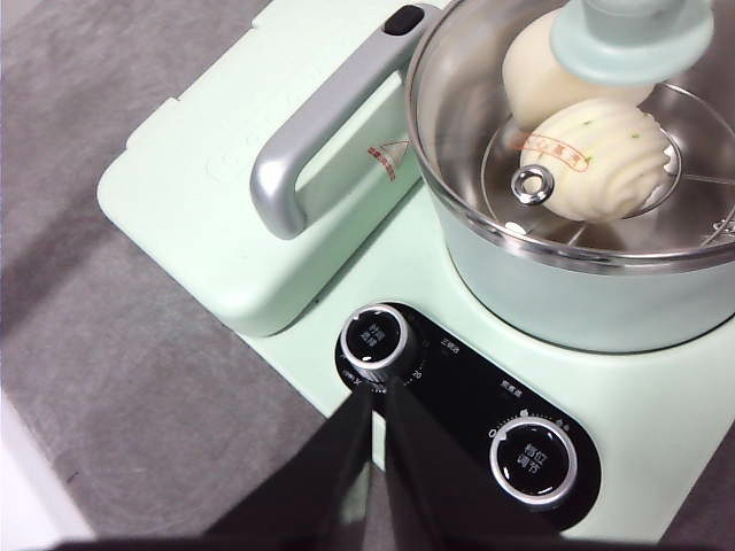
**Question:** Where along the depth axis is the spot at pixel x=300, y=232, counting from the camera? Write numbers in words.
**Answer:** Two hundred sixty millimetres

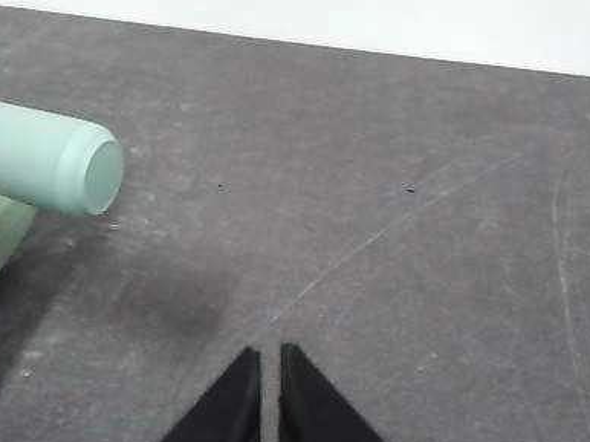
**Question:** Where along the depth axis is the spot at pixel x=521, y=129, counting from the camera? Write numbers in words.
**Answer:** Five hundred seventy-nine millimetres

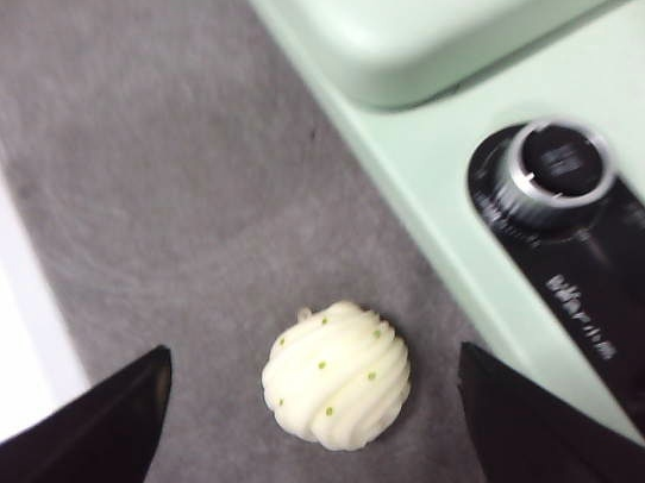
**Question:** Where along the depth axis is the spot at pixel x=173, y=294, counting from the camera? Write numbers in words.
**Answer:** Two hundred forty-one millimetres

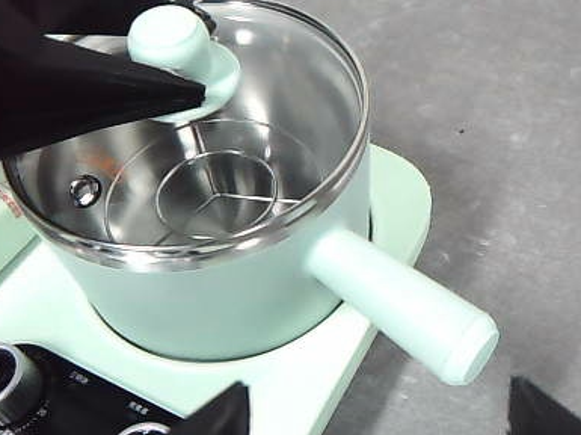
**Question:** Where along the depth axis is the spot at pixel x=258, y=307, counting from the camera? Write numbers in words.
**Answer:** Two hundred ninety-nine millimetres

